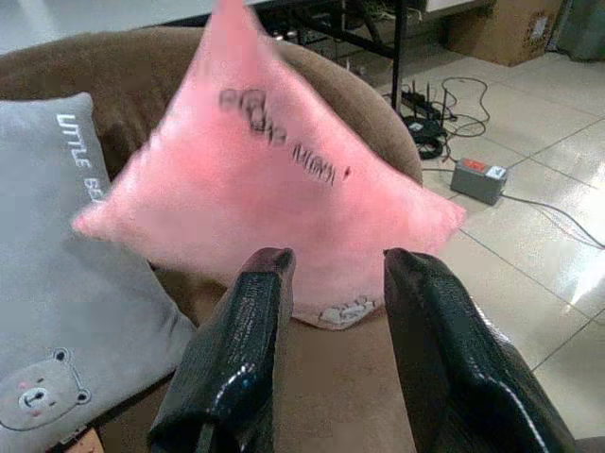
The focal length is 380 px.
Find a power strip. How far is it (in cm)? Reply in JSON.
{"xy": [480, 178], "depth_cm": 135.4}
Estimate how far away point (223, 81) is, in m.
0.31
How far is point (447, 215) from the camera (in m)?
0.47
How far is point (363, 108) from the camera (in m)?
0.63
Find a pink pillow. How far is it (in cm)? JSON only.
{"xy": [264, 188], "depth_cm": 36.5}
